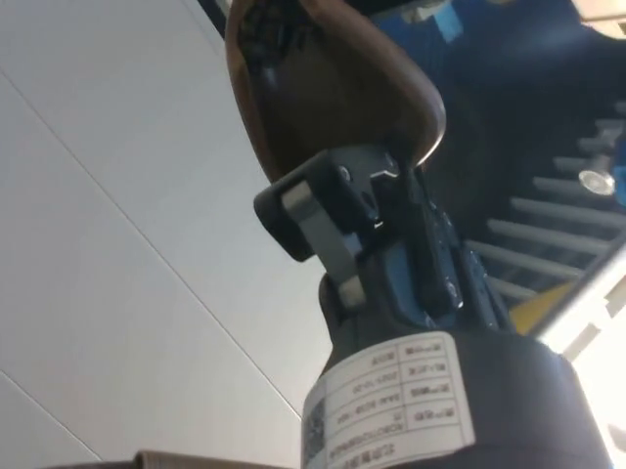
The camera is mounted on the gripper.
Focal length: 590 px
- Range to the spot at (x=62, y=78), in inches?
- 45.9 in
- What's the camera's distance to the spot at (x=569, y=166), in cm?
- 336.4 cm
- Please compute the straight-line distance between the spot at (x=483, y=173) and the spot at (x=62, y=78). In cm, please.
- 257.1 cm
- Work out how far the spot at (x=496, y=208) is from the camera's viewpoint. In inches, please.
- 133.5 in
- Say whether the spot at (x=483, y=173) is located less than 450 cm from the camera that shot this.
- yes
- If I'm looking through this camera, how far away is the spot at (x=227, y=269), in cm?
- 142.1 cm
